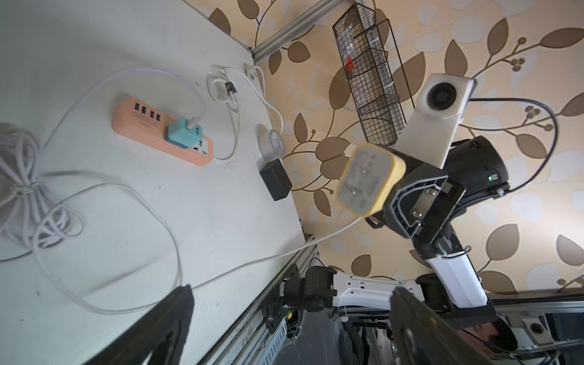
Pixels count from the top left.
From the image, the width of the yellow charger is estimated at 36 mm.
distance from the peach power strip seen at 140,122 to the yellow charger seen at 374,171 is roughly 335 mm
